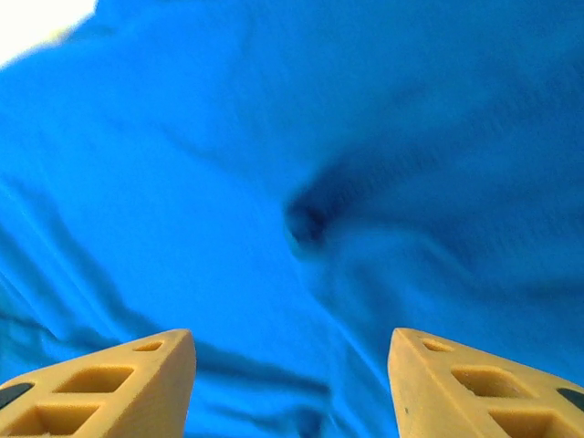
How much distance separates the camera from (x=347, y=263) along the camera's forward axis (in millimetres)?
134

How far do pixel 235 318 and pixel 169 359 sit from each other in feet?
0.302

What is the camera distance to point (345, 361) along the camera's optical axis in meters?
0.142

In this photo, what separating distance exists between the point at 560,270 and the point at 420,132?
5.6cm

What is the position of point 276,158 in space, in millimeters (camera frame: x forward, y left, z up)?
(142, 5, 23)

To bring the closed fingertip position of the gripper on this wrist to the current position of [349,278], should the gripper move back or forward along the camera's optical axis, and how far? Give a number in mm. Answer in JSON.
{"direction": "forward", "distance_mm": 41}

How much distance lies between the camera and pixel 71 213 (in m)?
0.221

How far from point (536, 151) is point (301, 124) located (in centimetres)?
7.5

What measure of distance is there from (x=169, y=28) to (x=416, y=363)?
0.527ft

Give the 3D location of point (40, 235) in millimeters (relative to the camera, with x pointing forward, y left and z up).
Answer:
(242, 169, -13)

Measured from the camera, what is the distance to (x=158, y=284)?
0.191 metres

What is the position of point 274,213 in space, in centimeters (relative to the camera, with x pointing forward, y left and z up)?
(14.7, 0.6, 0.2)

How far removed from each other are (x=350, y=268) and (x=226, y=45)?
0.101 metres

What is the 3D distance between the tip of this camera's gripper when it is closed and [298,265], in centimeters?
5.3

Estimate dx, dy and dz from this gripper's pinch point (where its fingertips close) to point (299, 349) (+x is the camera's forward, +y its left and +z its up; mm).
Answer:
(58, -3, -23)

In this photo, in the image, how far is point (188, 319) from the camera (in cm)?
18.5

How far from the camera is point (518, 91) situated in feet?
0.323

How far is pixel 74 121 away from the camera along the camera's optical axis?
205 millimetres

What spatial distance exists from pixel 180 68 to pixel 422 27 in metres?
0.103

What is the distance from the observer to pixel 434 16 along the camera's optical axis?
10.5cm

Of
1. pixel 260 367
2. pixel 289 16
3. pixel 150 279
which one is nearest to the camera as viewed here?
pixel 289 16

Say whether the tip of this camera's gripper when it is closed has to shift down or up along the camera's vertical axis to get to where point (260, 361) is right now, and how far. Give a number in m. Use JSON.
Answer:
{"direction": "down", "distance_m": 0.032}

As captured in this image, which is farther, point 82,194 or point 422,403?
point 82,194

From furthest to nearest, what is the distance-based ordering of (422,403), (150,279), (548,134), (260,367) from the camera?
(150,279) > (260,367) > (548,134) > (422,403)

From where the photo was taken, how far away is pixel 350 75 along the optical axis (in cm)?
12.1

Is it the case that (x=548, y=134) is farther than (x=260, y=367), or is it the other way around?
(x=260, y=367)

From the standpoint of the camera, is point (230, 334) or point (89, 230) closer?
point (230, 334)
